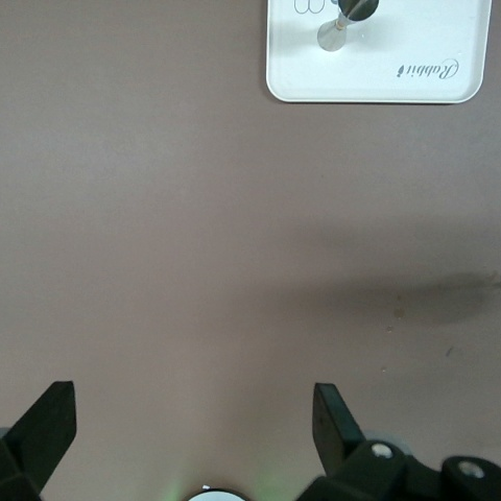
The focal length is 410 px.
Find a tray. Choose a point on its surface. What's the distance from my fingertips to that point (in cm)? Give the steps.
Where the fingertips would meet: at (193, 407), depth ≈ 16.4 cm
Tray: at (425, 43), depth ≈ 57.1 cm
Ahead = object depth - fingertip depth = 57.1 - 16.4 = 40.7 cm
Right of the fingertips ≈ 30.4 cm
Down from the fingertips ≈ -36.4 cm
Total distance = sqrt(ahead^2 + right^2 + down^2) = sqrt(40.7^2 + 30.4^2 + (-36.4)^2) = 62.5 cm
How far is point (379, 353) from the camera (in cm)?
65.7
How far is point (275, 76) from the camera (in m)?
0.581
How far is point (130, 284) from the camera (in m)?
0.640
